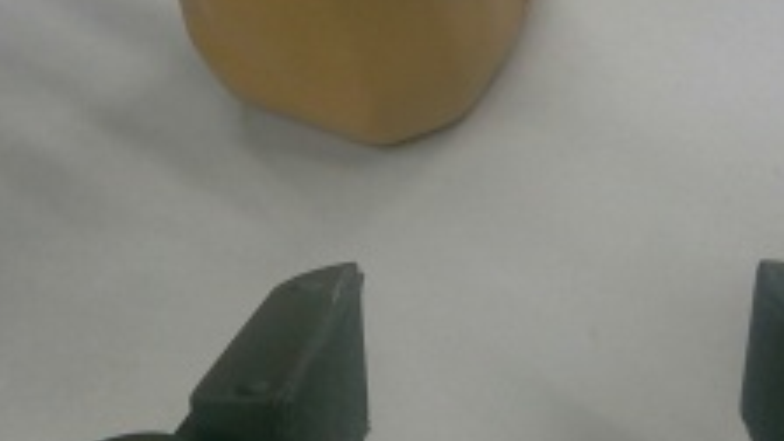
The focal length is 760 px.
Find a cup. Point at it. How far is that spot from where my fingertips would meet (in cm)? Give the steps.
Where the fingertips would meet: at (563, 369), depth ≈ 11.2 cm
Cup: at (362, 12), depth ≈ 13.9 cm
Ahead = object depth - fingertip depth = 13.9 - 11.2 = 2.7 cm
Right of the fingertips ≈ -3.5 cm
Down from the fingertips ≈ -6.4 cm
Distance = √(ahead² + right² + down²) = √(2.7² + (-3.5)² + (-6.4)²) = 7.8 cm
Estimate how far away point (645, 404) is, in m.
0.142
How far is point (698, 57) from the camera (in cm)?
18.3
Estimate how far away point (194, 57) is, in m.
0.195
